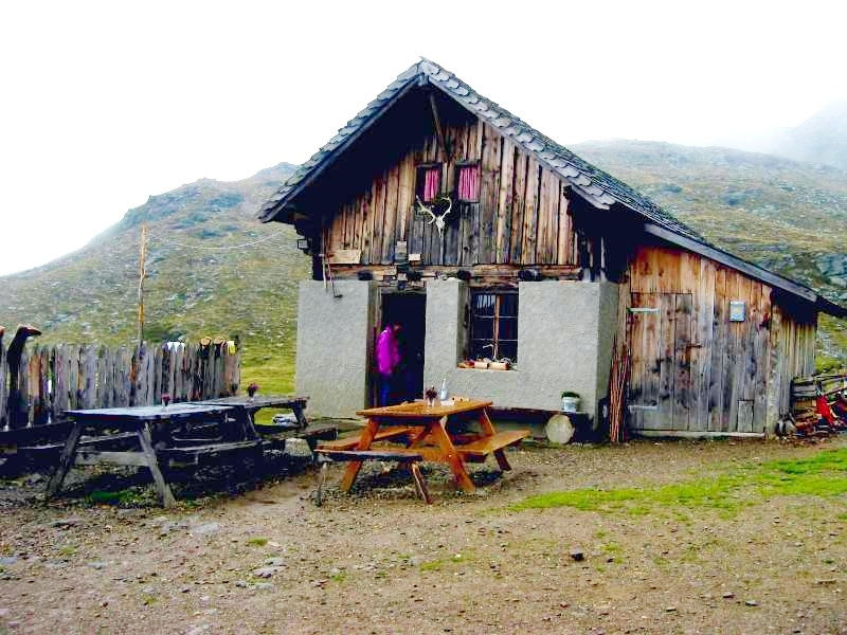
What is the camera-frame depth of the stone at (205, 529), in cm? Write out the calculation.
Edge pixels: (190, 530), (220, 528)
Physical span across the view ≈ 30.2 cm
Span in the image = √((220 - 190)² + (530 - 528)²) = 30 px
Focal length ≈ 760 px
Distance from the camera = focal length × physical span / span in the image = 760 × 30.2 / 30 = 765.1 cm
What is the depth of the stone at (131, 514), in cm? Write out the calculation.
Edge pixels: (118, 514), (145, 512)
Physical span across the view ≈ 29.5 cm
Span in the image = √((145 - 118)² + (514 - 512)²) = 27 px
Distance from the camera = focal length × physical span / span in the image = 760 × 29.5 / 27 = 830.4 cm
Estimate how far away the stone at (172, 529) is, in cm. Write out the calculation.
Edge pixels: (159, 530), (187, 525)
Physical span across the view ≈ 28.7 cm
Span in the image = √((187 - 159)² + (530 - 525)²) = 28 px
Distance from the camera = focal length × physical span / span in the image = 760 × 28.7 / 28 = 779.0 cm
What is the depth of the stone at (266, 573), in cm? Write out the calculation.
Edge pixels: (253, 571), (277, 571)
Physical span across the view ≈ 19.2 cm
Span in the image = 277 - 253 = 24 px
Distance from the camera = focal length × physical span / span in the image = 760 × 19.2 / 24 = 608.0 cm
